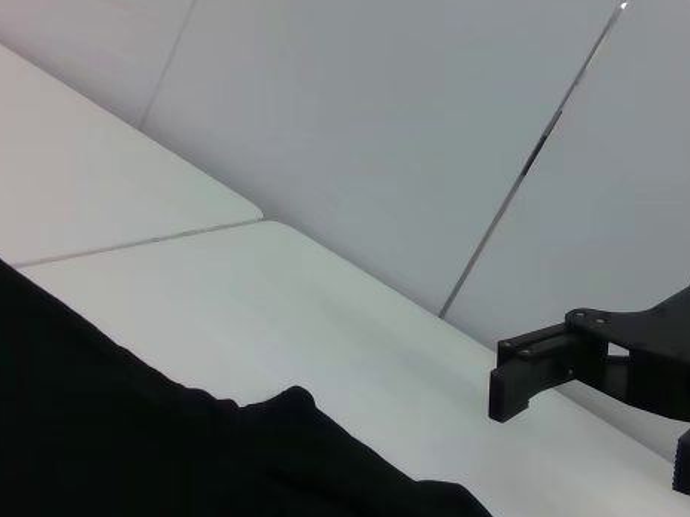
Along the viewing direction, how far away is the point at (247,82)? 92.1 cm.
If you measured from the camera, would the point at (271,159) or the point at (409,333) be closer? The point at (409,333).
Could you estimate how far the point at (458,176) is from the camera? 86.7 cm.
